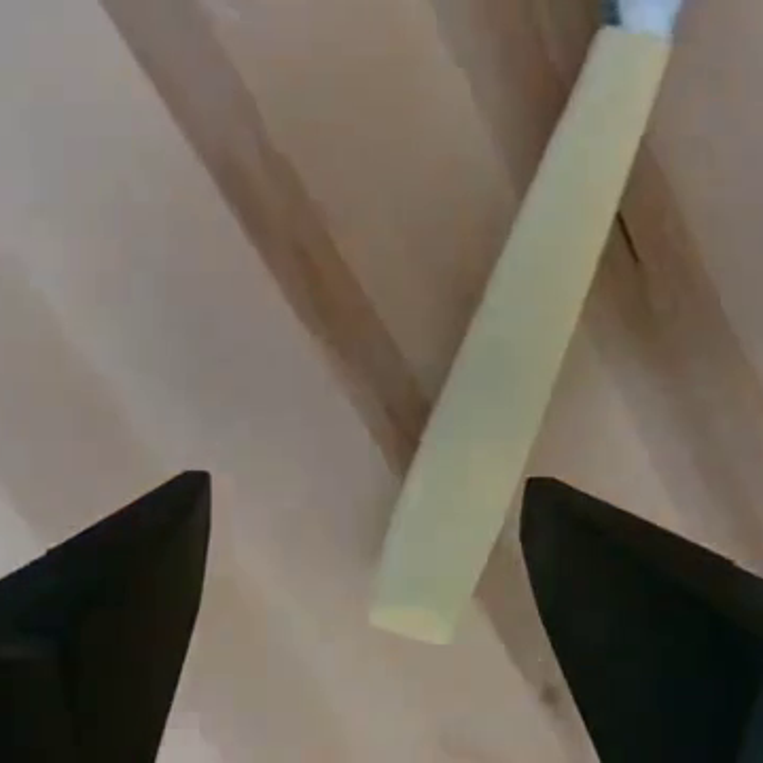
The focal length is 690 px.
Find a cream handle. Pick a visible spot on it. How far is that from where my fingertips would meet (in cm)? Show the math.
Where the fingertips would meet: pixel (370, 508), depth ~ 11.0 cm
Cream handle: pixel (513, 363), depth ~ 10.7 cm
Ahead = object depth - fingertip depth = 10.7 - 11.0 = -0.3 cm
Right of the fingertips ~ 2.2 cm
Down from the fingertips ~ -2.3 cm
Straight-line distance = sqrt(ahead**2 + right**2 + down**2) = sqrt((-0.3)**2 + 2.2**2 + (-2.3)**2) = 3.2 cm
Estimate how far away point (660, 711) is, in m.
0.071
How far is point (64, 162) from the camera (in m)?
0.125
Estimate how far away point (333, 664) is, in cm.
16.7
